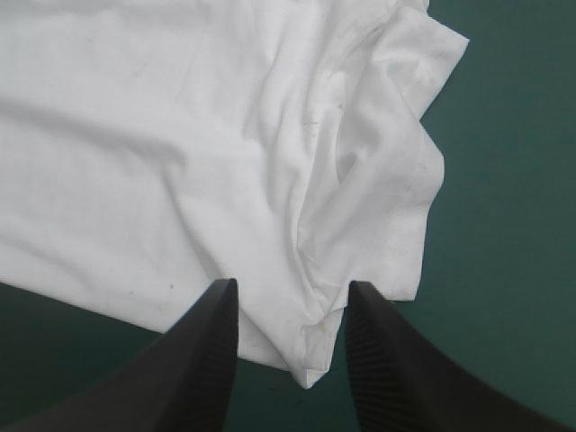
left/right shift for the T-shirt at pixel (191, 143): left 0.068 metres
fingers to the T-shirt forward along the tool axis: 0.197 metres
